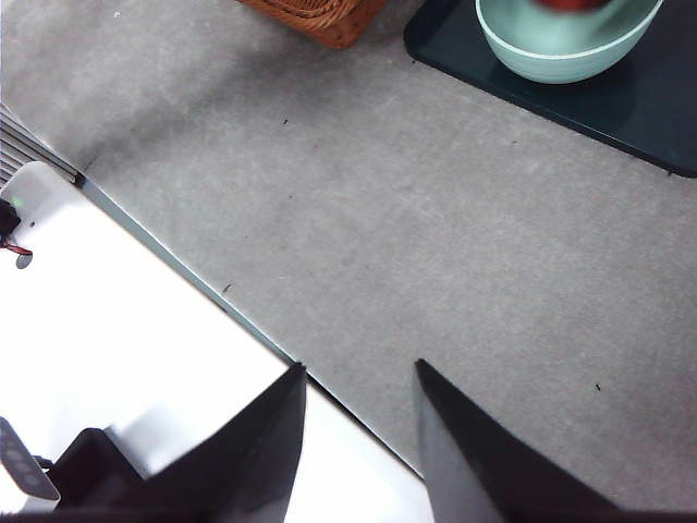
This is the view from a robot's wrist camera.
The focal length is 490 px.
depth at the counter at (x=436, y=241): 14.0 inches
camera range to the point at (x=105, y=369): 15.6 inches
viewer distance to the point at (x=178, y=184): 17.7 inches
the point at (x=428, y=305) z-depth: 13.4 inches
camera range to the point at (x=268, y=263): 15.4 inches
depth to the point at (x=541, y=78): 13.5 inches
depth order the point at (x=426, y=122) vs the point at (x=424, y=315) - farther: the point at (x=426, y=122)
distance the counter at (x=436, y=241) to the point at (x=178, y=184): 9.7 inches
